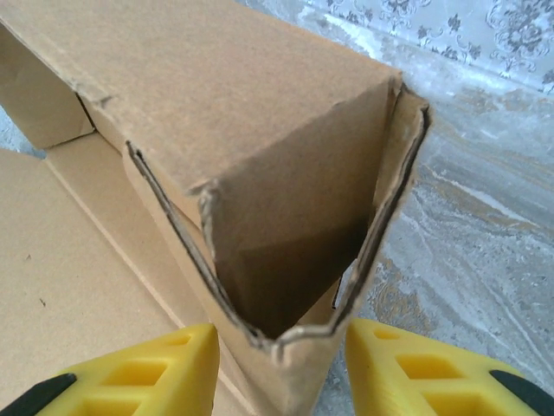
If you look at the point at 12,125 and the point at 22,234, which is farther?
the point at 12,125

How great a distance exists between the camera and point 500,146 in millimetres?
243

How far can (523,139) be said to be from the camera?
0.243 meters

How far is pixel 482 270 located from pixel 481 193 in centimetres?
5.6

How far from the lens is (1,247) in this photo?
0.245 metres

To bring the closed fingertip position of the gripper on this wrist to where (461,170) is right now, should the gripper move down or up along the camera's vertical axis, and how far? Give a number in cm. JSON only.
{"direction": "up", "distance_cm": 6.2}

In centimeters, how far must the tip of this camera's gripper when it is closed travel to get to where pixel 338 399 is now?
11.5

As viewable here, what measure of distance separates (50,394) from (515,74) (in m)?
0.364

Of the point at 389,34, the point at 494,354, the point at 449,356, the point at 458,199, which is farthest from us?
the point at 389,34

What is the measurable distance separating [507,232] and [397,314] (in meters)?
0.089

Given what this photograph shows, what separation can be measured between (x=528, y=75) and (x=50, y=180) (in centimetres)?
40.6

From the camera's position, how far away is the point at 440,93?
27.8cm

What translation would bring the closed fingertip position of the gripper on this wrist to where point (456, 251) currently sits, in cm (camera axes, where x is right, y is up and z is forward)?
(11.1, 0.8, 11.7)

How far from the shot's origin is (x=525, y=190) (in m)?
0.224

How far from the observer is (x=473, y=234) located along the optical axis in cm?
21.4

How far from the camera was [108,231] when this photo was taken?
244mm

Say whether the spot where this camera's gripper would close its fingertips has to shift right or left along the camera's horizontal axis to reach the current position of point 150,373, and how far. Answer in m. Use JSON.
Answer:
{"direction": "left", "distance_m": 0.029}

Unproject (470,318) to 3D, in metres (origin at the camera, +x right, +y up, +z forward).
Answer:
(0.109, -0.062, 0.190)

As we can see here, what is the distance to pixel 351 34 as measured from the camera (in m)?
0.335

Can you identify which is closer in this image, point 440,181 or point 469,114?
point 440,181

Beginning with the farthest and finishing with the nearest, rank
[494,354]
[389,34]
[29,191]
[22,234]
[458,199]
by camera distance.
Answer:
[389,34] → [29,191] → [22,234] → [458,199] → [494,354]

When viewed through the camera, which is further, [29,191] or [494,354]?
[29,191]

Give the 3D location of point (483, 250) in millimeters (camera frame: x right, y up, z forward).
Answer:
(128, -26, 208)

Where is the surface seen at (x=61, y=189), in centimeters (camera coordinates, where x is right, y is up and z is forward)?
(-17.4, 1.5, 27.0)

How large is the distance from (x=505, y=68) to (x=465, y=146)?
0.342ft

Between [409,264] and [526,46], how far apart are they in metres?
0.209

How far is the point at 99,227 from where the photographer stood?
9.70 inches
